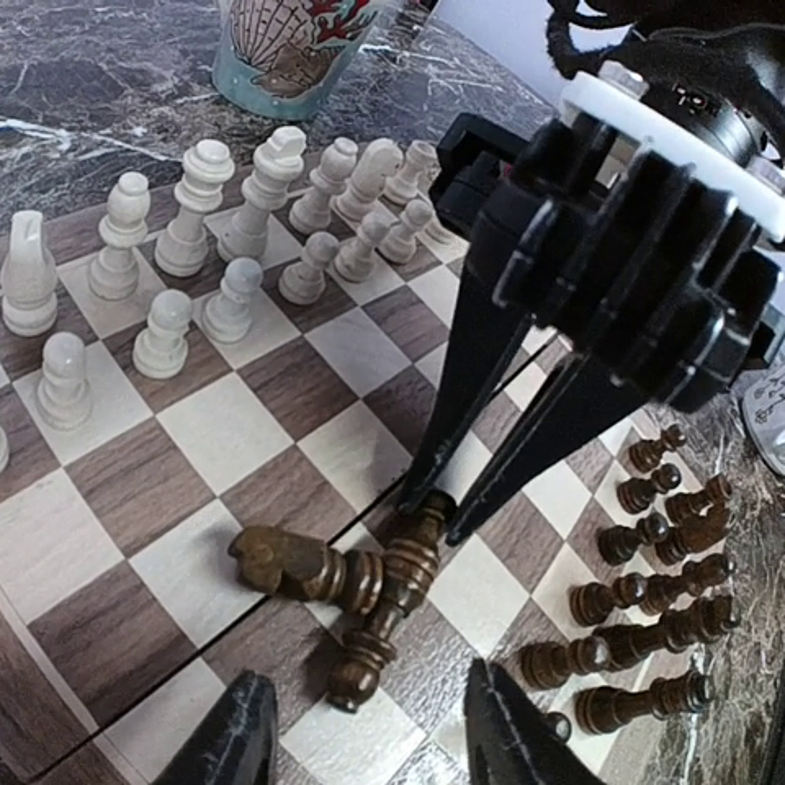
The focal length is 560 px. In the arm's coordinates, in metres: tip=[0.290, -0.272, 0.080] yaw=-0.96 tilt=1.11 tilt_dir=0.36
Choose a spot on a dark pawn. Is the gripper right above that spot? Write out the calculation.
Dark pawn: at (636, 494)
Spot straight below the gripper: (294, 706)
Gap right in the image ≈ 0.143 m
Gap up in the image ≈ 0.081 m
Image right, in the arm's axes = (cos(yaw), sin(yaw)) = (cos(-0.96), sin(-0.96)) = (0.574, -0.819)
Image up, in the arm's axes = (-sin(yaw), cos(yaw)) = (0.819, 0.574)
Move = gap right × image right + gap up × image up = 0.143 × (0.574, -0.819) + 0.081 × (0.819, 0.574) = (0.148, -0.071) m
New position = tip + move = (0.290, -0.272) + (0.148, -0.071) = (0.438, -0.343) m
Distance to move = √(0.148² + (-0.071)²) = 0.164 m
Lined up (within 0.02 m)? 0.164 ≥ 0.02, so no
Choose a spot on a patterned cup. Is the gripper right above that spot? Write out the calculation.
Patterned cup: at (283, 53)
Spot straight below the gripper: (294, 706)
Gap right in the image ≈ -0.038 m
Gap up in the image ≈ 0.295 m
Image right, in the arm's axes = (cos(yaw), sin(yaw)) = (cos(-0.96), sin(-0.96)) = (0.574, -0.819)
Image up, in the arm's axes = (-sin(yaw), cos(yaw)) = (0.819, 0.574)
Move = gap right × image right + gap up × image up = -0.038 × (0.574, -0.819) + 0.295 × (0.819, 0.574) = (0.220, 0.200) m
New position = tip + move = (0.290, -0.272) + (0.220, 0.200) = (0.510, -0.072) m
Distance to move = √(0.220² + 0.200²) = 0.297 m
Lined up (within 0.02 m)? 0.297 ≥ 0.02, so no
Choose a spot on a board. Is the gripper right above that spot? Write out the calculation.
Board: at (76, 601)
Spot straight below the gripper: (294, 706)
Gap right in the image ≈ -0.056 m
Gap up in the image ≈ 0.017 m
Image right, in the arm's axes = (cos(yaw), sin(yaw)) = (cos(-0.96), sin(-0.96)) = (0.574, -0.819)
Image up, in the arm's axes = (-sin(yaw), cos(yaw)) = (0.819, 0.574)
Move = gap right × image right + gap up × image up = -0.056 × (0.574, -0.819) + 0.017 × (0.819, 0.574) = (-0.018, 0.056) m
New position = tip + move = (0.290, -0.272) + (-0.018, 0.056) = (0.272, -0.216) m
Distance to move = √((-0.018)² + 0.056²) = 0.059 m
Lined up (within 0.02 m)? 0.059 ≥ 0.02, so no
